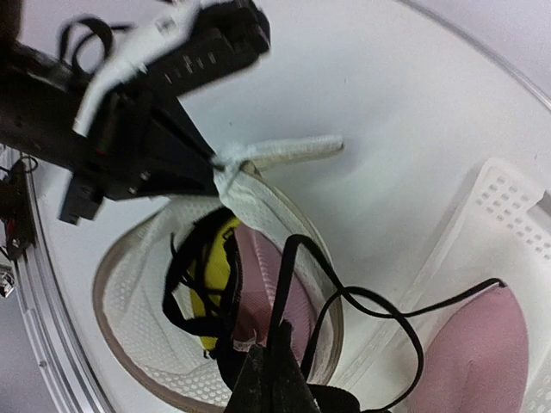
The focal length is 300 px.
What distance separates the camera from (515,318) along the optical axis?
0.633 feet

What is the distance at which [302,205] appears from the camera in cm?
30.4

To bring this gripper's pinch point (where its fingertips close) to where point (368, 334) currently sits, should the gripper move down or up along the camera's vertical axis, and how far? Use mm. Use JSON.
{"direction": "down", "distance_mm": 67}

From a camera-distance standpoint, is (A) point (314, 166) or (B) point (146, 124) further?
(A) point (314, 166)

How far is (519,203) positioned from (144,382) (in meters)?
0.326

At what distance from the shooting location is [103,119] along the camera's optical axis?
0.122 m

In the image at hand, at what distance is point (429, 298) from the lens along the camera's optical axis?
0.245 m

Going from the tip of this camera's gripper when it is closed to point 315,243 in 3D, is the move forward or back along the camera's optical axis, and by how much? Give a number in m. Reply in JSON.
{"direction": "forward", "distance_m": 0.079}

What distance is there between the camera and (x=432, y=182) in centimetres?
28.3

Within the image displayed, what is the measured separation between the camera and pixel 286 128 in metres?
0.340

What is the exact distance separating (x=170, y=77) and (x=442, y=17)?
0.522 m

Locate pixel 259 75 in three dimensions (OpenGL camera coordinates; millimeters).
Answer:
(-14, 181, -380)

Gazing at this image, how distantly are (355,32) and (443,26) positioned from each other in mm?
158

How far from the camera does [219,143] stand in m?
0.353

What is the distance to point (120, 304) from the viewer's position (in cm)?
17.0

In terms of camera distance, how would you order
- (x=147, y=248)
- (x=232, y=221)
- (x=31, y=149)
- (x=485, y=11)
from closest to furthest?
(x=31, y=149), (x=147, y=248), (x=232, y=221), (x=485, y=11)

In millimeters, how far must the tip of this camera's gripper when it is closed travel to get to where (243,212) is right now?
98

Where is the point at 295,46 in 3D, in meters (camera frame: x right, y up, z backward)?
(0.038, 0.236, -0.388)

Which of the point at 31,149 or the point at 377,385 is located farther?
the point at 377,385

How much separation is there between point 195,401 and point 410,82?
1.327 ft

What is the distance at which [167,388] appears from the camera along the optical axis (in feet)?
0.509

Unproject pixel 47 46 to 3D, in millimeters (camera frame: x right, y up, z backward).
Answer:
(-409, 298, -382)

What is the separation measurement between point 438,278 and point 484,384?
11.4cm

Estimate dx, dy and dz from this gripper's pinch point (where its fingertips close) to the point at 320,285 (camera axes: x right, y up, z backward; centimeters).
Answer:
(2.9, 0.6, -7.0)

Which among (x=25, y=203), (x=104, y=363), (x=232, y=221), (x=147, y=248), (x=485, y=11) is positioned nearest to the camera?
(x=147, y=248)

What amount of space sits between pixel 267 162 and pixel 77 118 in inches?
4.48

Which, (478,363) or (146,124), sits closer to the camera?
(146,124)
